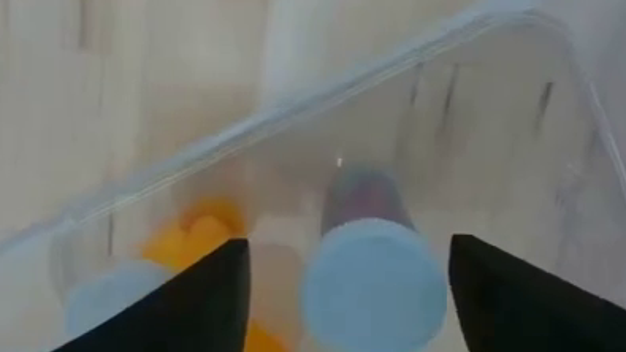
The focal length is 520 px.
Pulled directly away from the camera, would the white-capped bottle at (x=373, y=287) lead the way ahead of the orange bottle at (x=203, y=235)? No.
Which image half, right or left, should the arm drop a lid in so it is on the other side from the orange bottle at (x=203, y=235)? Right.
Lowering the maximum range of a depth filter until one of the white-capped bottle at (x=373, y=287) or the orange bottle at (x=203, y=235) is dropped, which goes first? The orange bottle.
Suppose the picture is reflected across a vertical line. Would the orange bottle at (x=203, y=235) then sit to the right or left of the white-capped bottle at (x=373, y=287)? Right.
